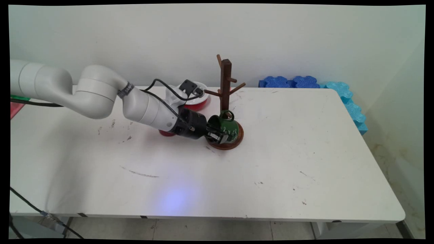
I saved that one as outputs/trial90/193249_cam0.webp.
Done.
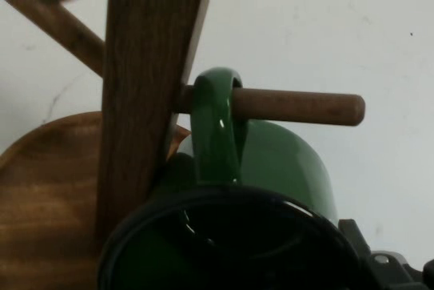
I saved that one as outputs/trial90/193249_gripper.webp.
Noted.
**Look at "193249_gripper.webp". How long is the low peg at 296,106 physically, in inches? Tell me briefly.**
1.6 inches, roughly.

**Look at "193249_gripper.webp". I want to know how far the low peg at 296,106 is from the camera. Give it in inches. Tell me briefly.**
Depth: 5.6 inches.

